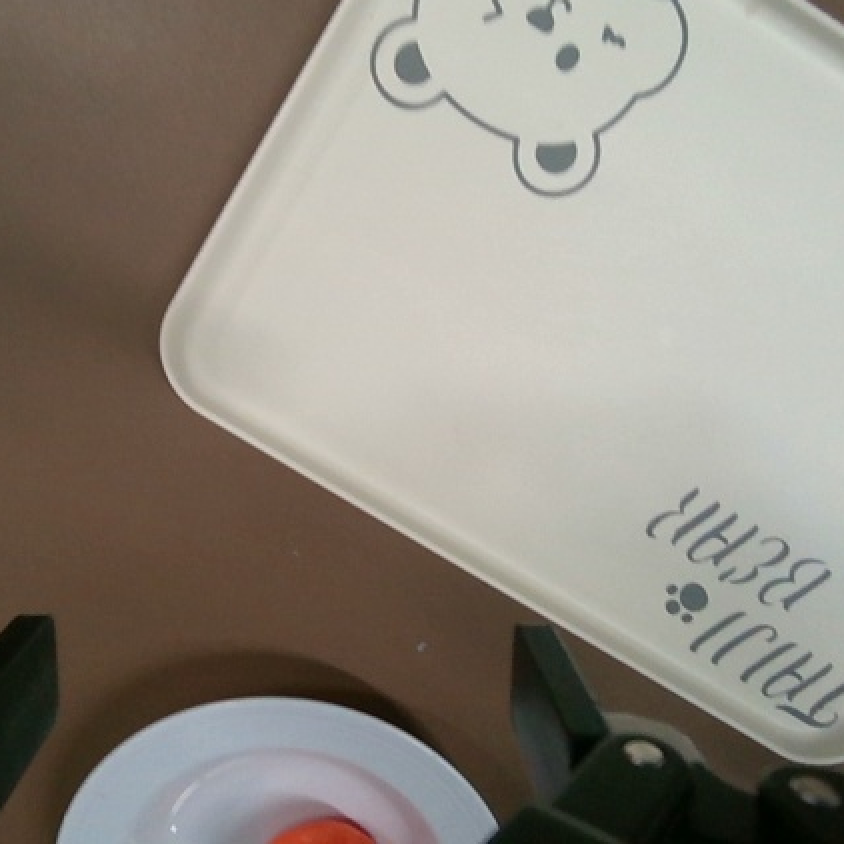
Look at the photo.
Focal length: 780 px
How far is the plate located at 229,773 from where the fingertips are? 9.6 in
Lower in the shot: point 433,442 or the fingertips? the fingertips
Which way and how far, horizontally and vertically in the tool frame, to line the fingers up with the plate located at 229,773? 1.6 in to the left, 5.8 in down
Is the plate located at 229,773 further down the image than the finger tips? yes
